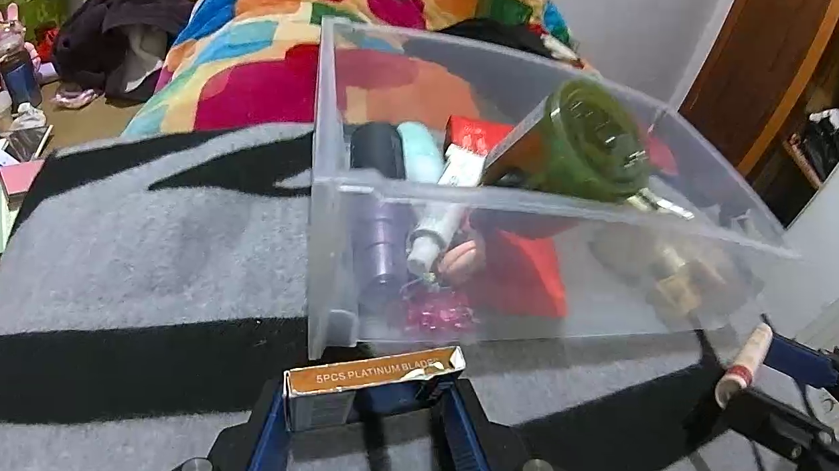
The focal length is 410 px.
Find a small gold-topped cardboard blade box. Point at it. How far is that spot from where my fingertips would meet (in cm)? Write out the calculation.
Where the fingertips would meet: pixel (369, 394), depth ≈ 13.1 cm
Small gold-topped cardboard blade box: pixel (369, 385), depth ≈ 10.4 cm
Ahead = object depth − fingertip depth = 10.4 − 13.1 = -2.7 cm
Right of the fingertips ≈ 0.0 cm
Down from the fingertips ≈ -1.0 cm
Distance = √(ahead² + right² + down²) = √((-2.7)² + 0.0² + (-1.0)²) = 2.9 cm
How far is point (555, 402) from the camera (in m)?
0.144
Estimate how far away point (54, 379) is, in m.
0.116
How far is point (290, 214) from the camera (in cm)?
19.0
